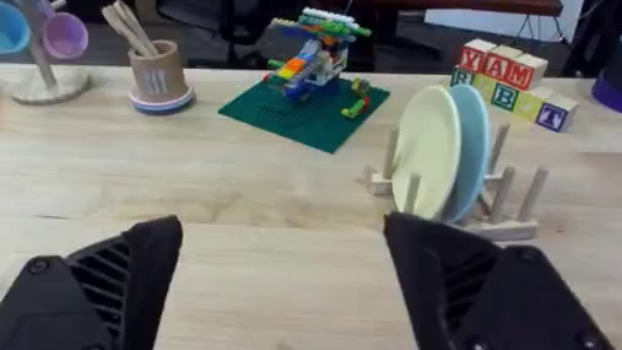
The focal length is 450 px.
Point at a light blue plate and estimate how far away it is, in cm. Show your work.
Position in the image: (475, 120)
Edge pixels: (465, 213), (471, 87)
Size in pixels = √((471 − 465)² + (213 − 87)²) = 126 px
Physical size ≈ 9.7 cm
Depth = focal length × physical size / size in pixels = 450 × 9.7 / 126 = 34.6 cm
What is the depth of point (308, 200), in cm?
42.9
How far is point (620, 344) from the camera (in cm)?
31.3
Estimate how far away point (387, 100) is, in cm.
57.8
